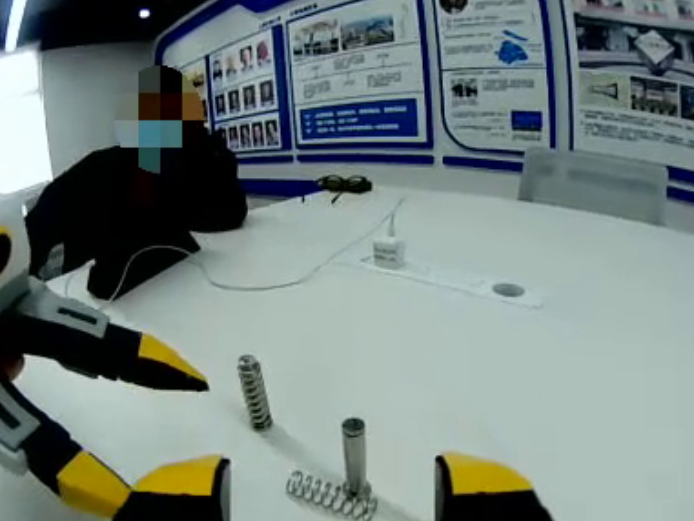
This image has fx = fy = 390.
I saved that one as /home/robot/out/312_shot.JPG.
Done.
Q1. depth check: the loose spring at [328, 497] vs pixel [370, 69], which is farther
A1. pixel [370, 69]

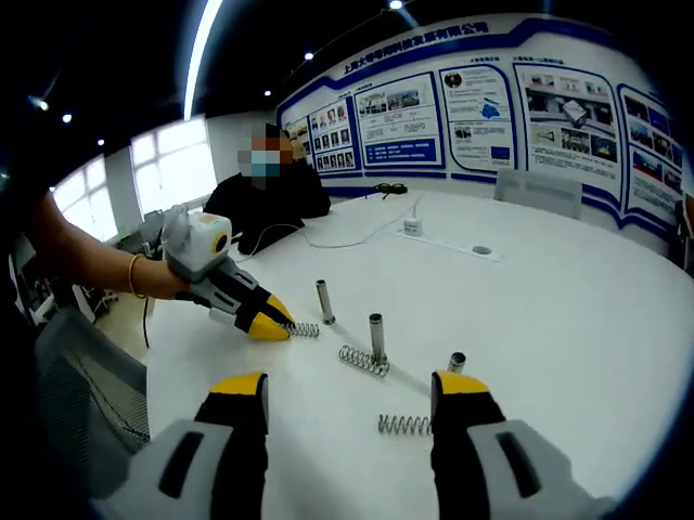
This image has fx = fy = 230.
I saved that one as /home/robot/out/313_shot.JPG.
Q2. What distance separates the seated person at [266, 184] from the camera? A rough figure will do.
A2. 618mm

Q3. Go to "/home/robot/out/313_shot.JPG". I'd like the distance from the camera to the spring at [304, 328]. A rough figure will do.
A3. 269mm

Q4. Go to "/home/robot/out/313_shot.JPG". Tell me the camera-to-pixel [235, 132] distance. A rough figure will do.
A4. 3643mm

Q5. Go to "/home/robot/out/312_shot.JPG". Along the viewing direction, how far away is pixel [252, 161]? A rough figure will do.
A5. 3397mm

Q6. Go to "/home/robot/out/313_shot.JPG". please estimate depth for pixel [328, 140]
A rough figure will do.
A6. 3144mm

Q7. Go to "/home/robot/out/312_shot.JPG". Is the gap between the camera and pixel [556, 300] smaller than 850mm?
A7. yes

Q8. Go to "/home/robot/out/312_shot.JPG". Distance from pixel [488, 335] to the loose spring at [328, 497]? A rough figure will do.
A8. 226mm

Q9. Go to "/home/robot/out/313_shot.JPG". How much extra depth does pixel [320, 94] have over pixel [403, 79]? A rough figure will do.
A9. 978mm

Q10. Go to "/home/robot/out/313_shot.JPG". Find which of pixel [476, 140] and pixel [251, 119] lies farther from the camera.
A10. pixel [251, 119]

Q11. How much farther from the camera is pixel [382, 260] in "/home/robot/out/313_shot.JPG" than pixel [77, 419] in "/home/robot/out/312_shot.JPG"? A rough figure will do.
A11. 181mm

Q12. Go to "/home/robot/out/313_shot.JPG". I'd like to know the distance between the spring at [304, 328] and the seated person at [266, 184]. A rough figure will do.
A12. 515mm

